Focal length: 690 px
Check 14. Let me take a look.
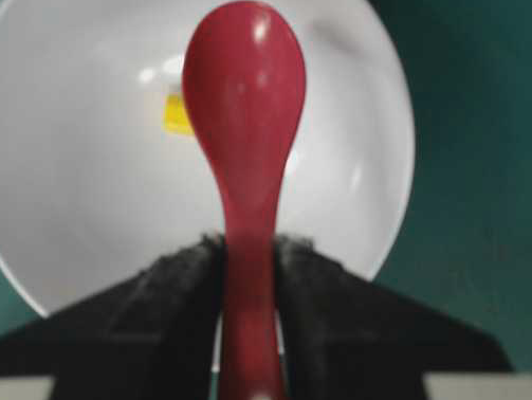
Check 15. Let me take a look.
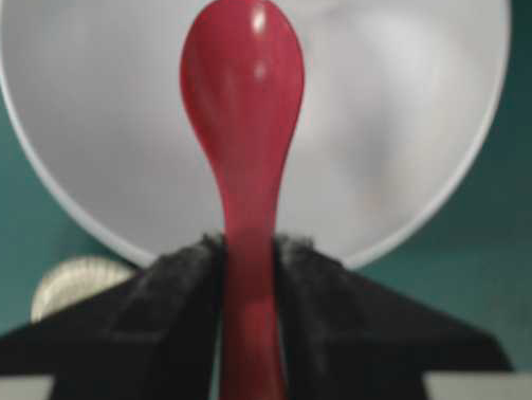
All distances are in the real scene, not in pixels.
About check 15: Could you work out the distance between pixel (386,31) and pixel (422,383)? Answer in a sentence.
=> Pixel (386,31) and pixel (422,383) are 0.188 m apart.
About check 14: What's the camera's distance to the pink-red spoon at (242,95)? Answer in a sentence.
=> In camera coordinates, the pink-red spoon at (242,95) has a depth of 0.176 m.
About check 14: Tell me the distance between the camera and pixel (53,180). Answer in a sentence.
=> The range from the camera to pixel (53,180) is 0.268 m.
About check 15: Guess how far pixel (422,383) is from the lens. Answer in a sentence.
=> In camera coordinates, pixel (422,383) has a depth of 0.077 m.
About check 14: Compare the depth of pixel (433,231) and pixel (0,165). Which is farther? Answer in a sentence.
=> Comparing how far pixel (433,231) and pixel (0,165) are from the camera, the farther is pixel (433,231).
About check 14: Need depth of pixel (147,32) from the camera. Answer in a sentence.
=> Pixel (147,32) has a depth from the camera of 0.267 m.
